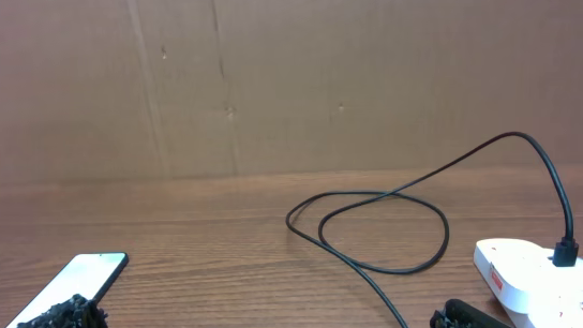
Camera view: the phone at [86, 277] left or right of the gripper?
left
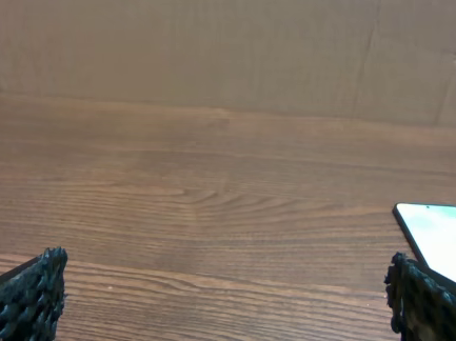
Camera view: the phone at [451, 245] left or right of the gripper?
right
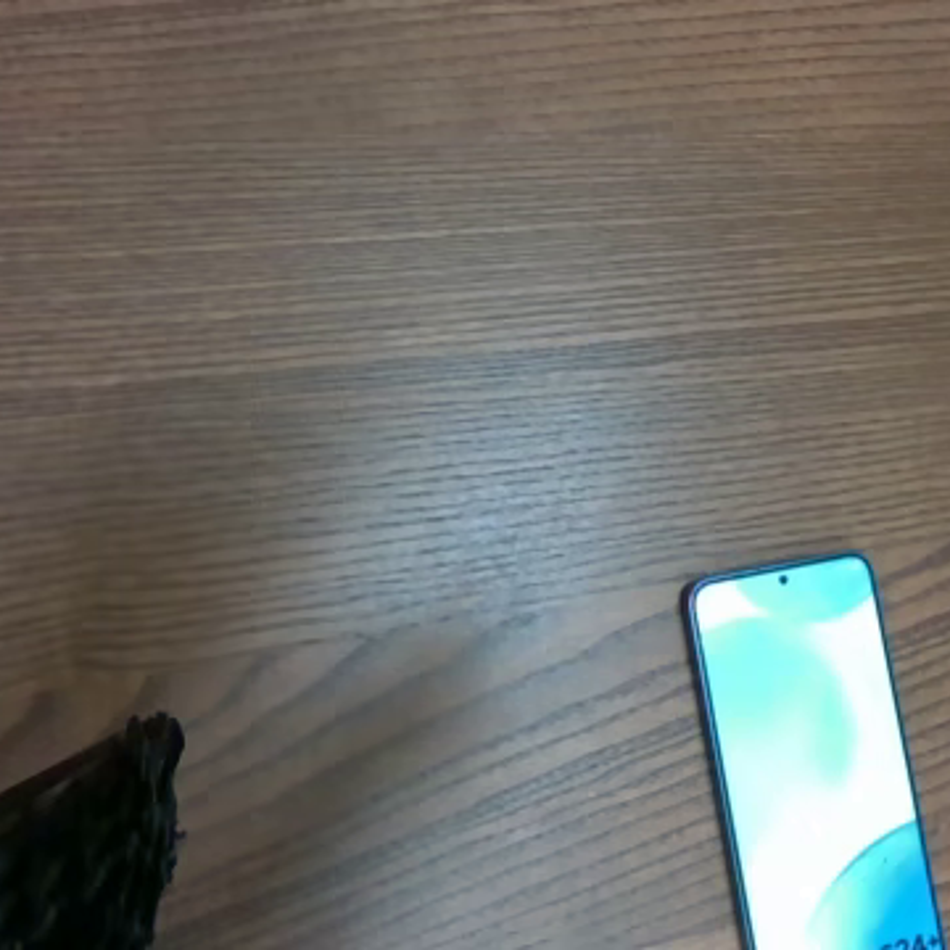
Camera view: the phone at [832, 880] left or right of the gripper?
right
